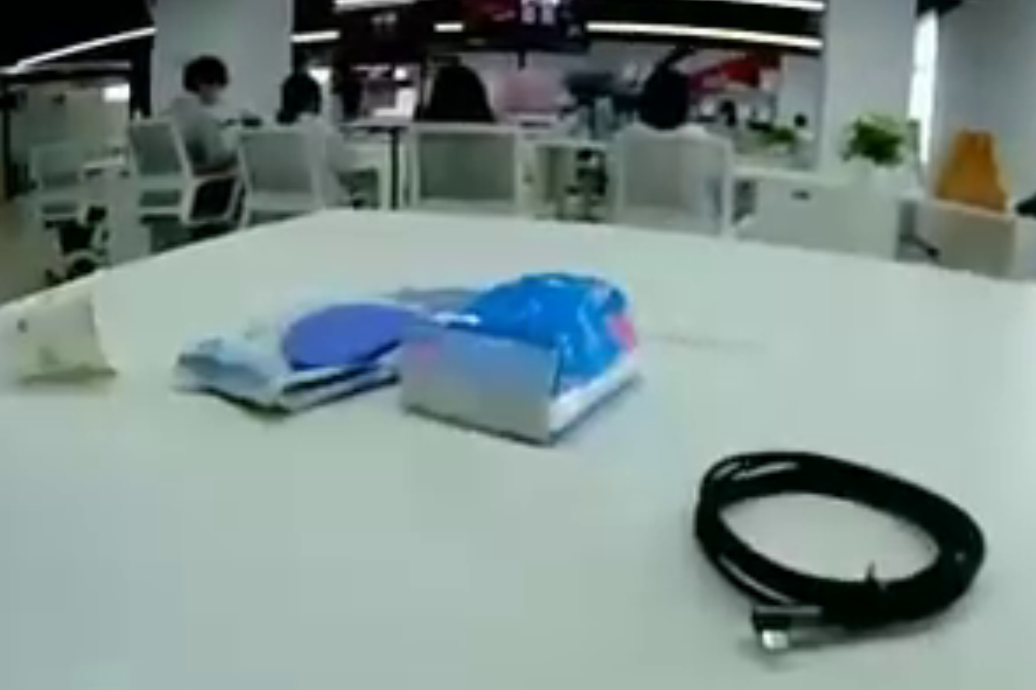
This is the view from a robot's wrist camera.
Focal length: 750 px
Give the true size of the blue tissue pack at 516,366 along its longest axis. In millimetres, please. Return JSON. Answer: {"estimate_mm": 139}
